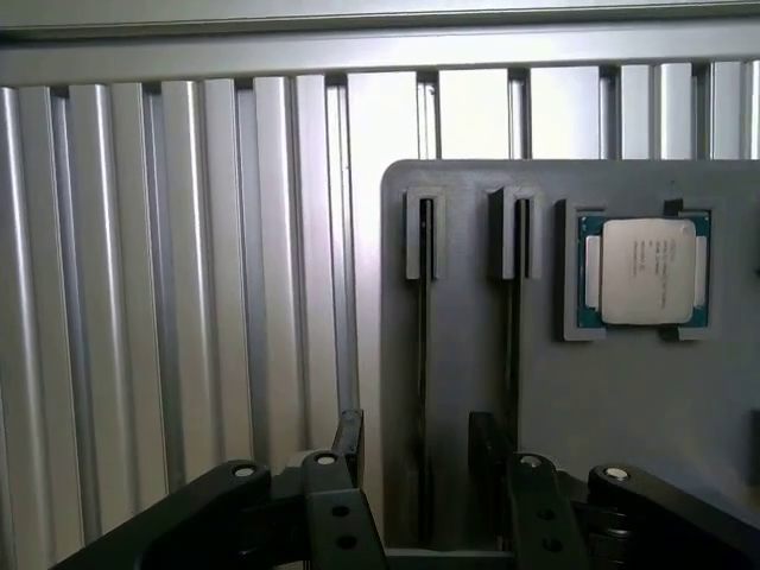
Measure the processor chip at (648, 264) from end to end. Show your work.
Actual span ≈ 4.2 cm
Endpoints: (648, 219), (648, 323)
Span in the image = 323 − 219 = 104 px
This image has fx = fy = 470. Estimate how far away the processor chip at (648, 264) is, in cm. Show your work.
Distance = focal length × actual span / span in the image = 470 × 4.2 / 104 = 19.0 cm
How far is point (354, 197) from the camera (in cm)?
20.3
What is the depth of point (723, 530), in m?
0.08
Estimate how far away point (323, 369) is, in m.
0.21
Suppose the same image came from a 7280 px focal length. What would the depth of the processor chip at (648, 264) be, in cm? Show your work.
Distance = focal length × actual span / span in the image = 7280 × 4.2 / 104 = 294.0 cm
